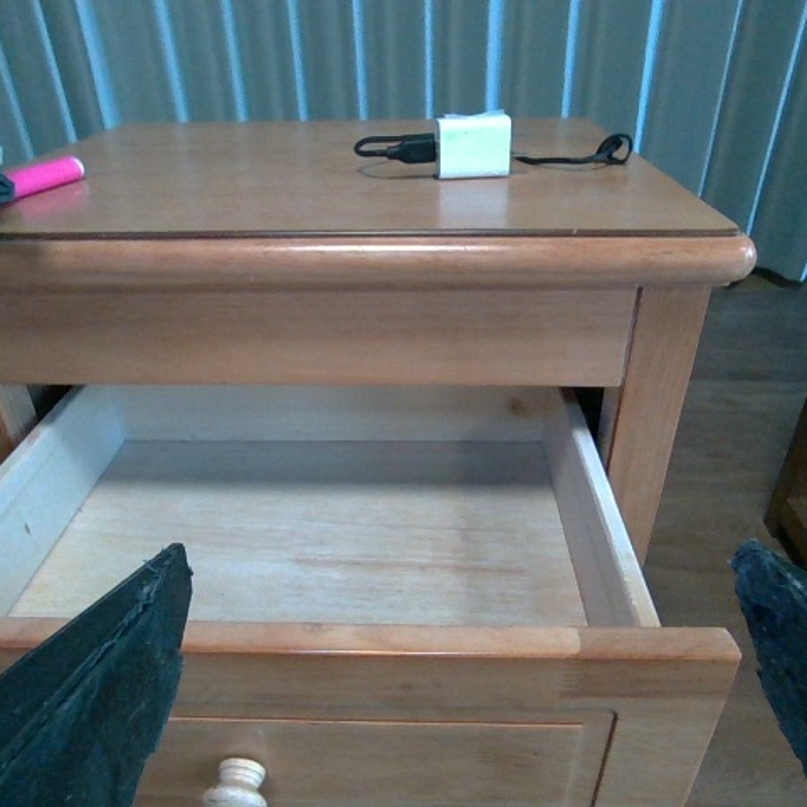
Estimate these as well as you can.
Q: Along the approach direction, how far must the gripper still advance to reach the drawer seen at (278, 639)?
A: 3.5 in
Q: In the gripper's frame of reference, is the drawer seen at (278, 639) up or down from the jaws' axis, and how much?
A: down: 4.7 in
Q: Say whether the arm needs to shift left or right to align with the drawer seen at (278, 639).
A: left
